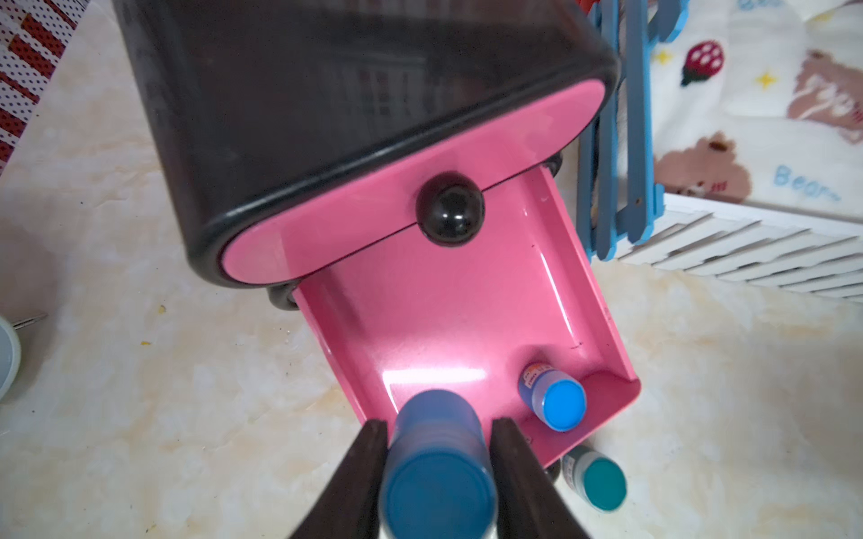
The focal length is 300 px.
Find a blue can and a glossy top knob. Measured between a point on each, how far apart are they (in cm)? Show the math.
Blue can: pixel (438, 492), depth ≈ 7.0 cm
Glossy top knob: pixel (451, 203), depth ≈ 12.1 cm
Gap across the image ≈ 7.3 cm
Depth gap = 12.1 - 7.0 = 5.1 cm
Total distance = √(gap across the image² + depth gap²) = √(7.3² + 5.1²) = 8.9 cm
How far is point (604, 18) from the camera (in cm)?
30.9
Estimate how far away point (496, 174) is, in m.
0.16
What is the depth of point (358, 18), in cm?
11.5
